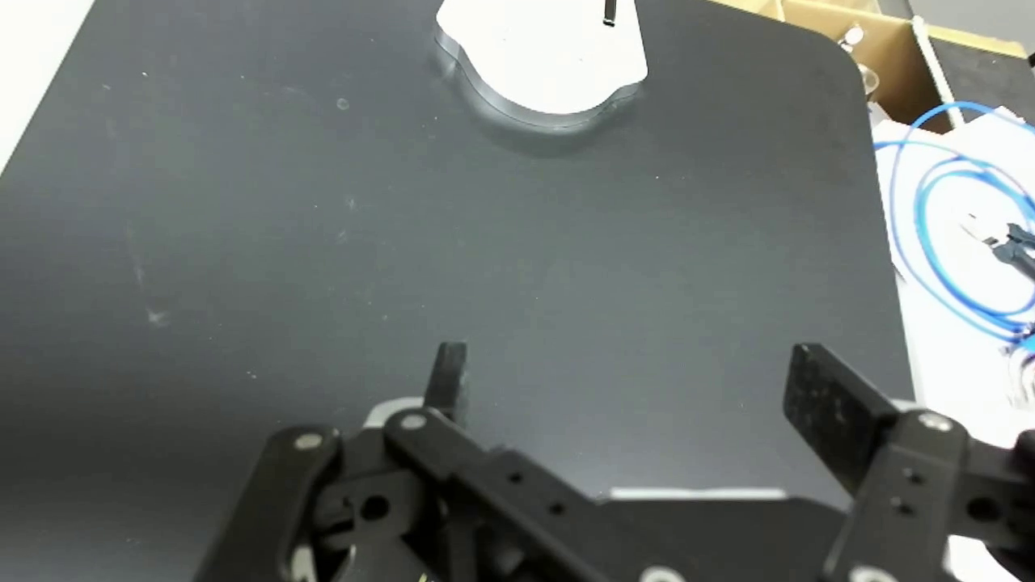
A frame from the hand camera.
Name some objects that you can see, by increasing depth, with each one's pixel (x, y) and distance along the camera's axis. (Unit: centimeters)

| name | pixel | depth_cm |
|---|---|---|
| blue cable | [999, 324] | 55.5 |
| cardboard box | [919, 66] | 76.9 |

